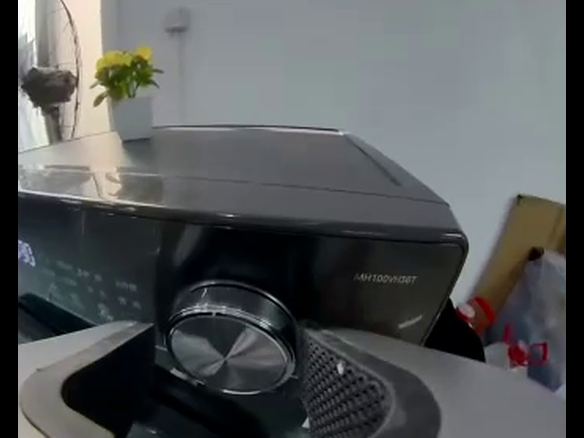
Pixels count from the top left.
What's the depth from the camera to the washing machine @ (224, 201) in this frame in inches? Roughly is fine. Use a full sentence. The washing machine @ (224, 201) appears at a camera distance of 4 inches.
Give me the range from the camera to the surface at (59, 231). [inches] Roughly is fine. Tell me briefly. The surface at (59, 231) sits 4 inches from the camera.
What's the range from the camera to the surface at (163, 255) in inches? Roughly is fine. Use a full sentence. In this image, the depth of the surface at (163, 255) is roughly 4 inches.
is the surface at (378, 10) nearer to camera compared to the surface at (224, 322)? No.
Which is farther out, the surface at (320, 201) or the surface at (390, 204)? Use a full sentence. From the camera's viewpoint, the farther of the surface at (320, 201) and the surface at (390, 204) is the surface at (390, 204).
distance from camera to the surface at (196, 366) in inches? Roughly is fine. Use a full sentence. The surface at (196, 366) appears at a camera distance of 4 inches.
